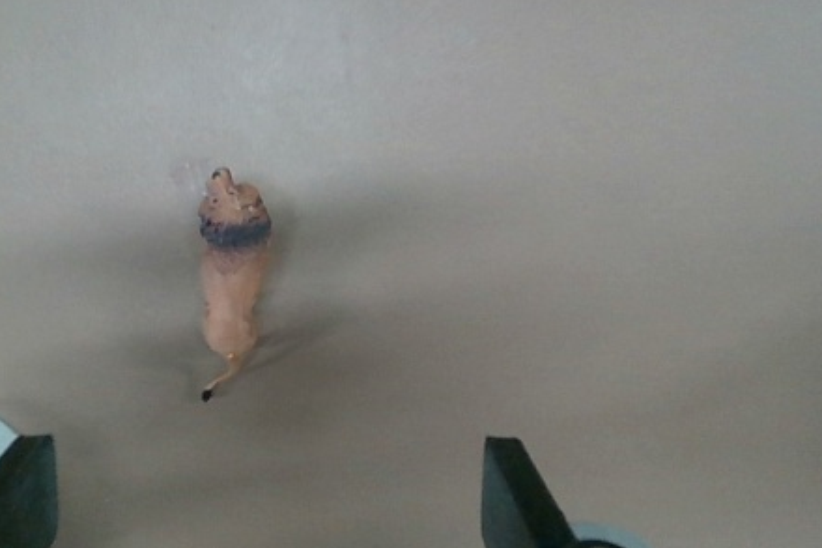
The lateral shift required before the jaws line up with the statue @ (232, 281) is 2.9 cm to the left.
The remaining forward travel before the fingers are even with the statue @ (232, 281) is 17.2 cm.
